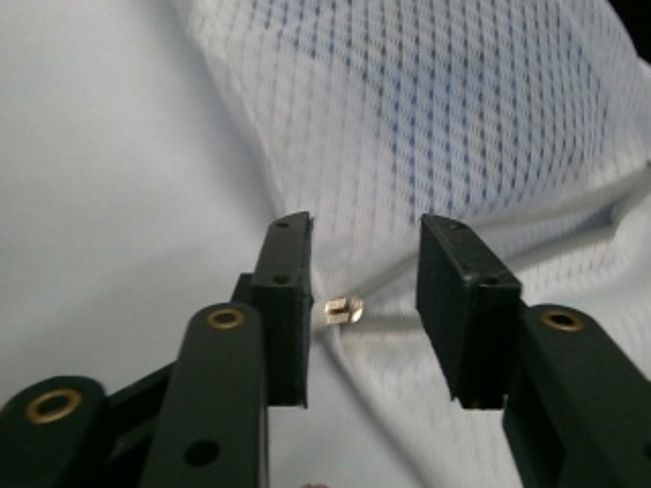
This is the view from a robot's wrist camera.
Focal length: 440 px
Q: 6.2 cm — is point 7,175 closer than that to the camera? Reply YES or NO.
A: NO
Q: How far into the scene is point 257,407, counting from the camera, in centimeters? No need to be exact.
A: 6 cm
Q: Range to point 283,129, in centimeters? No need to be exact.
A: 16 cm
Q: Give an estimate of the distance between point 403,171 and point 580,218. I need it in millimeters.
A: 98 mm
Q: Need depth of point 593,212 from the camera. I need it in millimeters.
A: 212 mm
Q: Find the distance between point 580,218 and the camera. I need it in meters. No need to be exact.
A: 0.21 m
